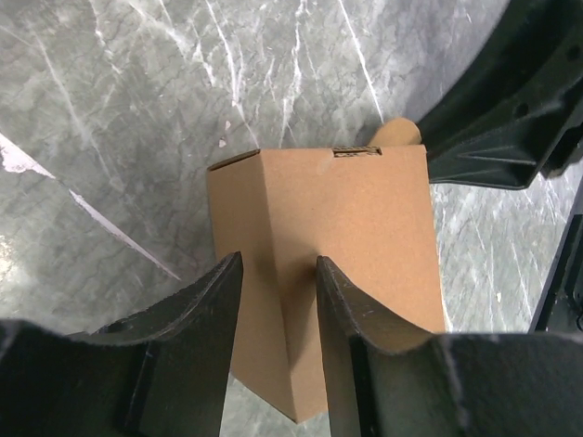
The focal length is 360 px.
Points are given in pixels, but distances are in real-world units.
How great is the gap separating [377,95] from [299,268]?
0.17 m

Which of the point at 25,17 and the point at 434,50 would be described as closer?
the point at 25,17

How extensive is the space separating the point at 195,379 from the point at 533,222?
0.42 meters

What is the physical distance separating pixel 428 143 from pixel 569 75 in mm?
84

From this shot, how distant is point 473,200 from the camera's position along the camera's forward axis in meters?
0.33

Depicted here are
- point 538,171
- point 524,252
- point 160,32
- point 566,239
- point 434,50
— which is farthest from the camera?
point 566,239

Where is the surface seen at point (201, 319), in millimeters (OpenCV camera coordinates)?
(-22, 25, 88)

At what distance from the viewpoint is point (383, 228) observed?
0.17 m

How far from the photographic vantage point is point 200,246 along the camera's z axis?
0.19 meters

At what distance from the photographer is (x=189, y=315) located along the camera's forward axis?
0.277 ft

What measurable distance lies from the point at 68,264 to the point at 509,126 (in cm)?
23.5

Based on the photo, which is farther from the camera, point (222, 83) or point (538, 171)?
point (538, 171)

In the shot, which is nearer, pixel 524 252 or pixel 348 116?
pixel 348 116

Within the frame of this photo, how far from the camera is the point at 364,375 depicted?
0.05 metres

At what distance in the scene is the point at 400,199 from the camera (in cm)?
17.9

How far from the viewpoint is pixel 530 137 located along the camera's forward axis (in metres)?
0.22

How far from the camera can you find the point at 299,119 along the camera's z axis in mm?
224

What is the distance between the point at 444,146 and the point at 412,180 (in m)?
0.06

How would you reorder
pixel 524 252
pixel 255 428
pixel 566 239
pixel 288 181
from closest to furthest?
pixel 288 181, pixel 255 428, pixel 524 252, pixel 566 239

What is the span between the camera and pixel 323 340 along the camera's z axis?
0.11 meters

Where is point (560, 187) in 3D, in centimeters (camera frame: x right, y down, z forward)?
(32.2, -3.7, 43.1)

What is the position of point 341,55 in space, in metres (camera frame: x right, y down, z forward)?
(0.033, -0.110, 0.243)

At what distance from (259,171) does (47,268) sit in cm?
9.9
